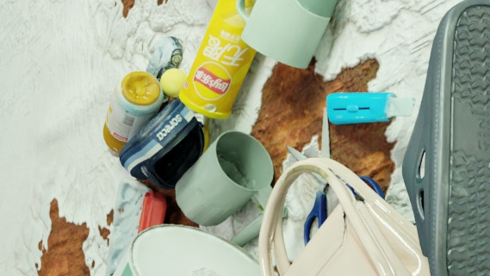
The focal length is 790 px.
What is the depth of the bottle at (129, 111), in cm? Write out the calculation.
Edge pixels: (157, 79), (103, 136)
True size parallel to the image plane ≈ 11.4 cm
Apparent size = √((157 - 103)² + (136 - 79)²) = 79 px
Depth = focal length × true size / apparent size = 790 × 11.4 / 79 = 114.0 cm
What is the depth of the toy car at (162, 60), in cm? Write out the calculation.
Edge pixels: (160, 37), (160, 78)
True size parallel to the image plane ≈ 5.9 cm
Apparent size = 78 - 37 = 41 px
Depth = focal length × true size / apparent size = 790 × 5.9 / 41 = 113.7 cm
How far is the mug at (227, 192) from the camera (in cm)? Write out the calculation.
Edge pixels: (251, 135), (203, 227)
True size parallel to the image plane ≈ 12.6 cm
Apparent size = √((251 - 203)² + (227 - 135)²) = 104 px
Depth = focal length × true size / apparent size = 790 × 12.6 / 104 = 95.7 cm
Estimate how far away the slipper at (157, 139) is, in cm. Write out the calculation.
Edge pixels: (194, 112), (139, 181)
True size parallel to the image plane ≈ 11.6 cm
Apparent size = √((194 - 139)² + (181 - 112)²) = 88 px
Depth = focal length × true size / apparent size = 790 × 11.6 / 88 = 104.1 cm
